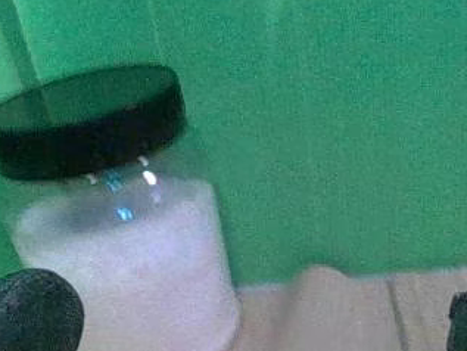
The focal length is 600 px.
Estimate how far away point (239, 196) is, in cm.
37.2
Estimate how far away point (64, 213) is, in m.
0.284
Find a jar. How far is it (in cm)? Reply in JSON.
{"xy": [111, 210], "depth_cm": 28.4}
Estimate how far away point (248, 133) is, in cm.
35.1
